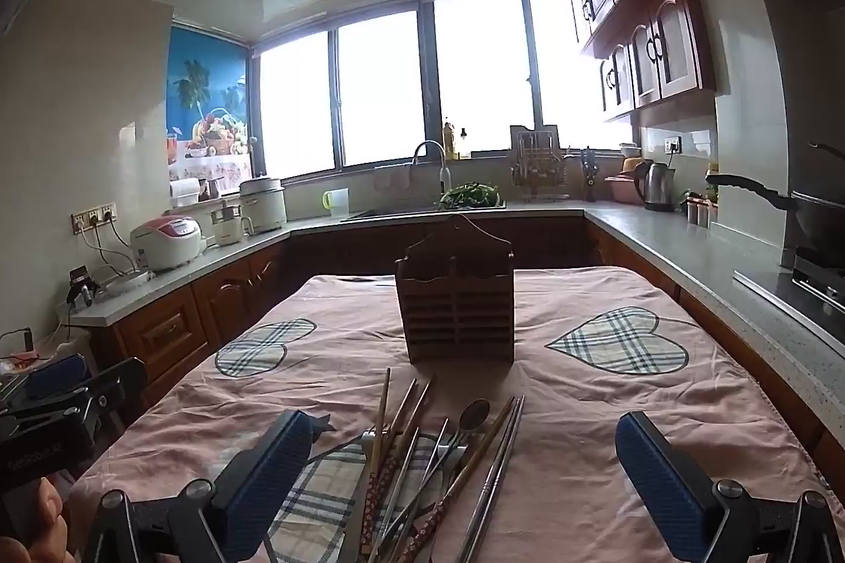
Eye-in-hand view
If this photo were rotated 180 degrees, which side would the rice cooker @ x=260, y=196 be on, left or right?

Right.

Which border of the frame, left or right, lies furthest from the rice cooker?

Right.

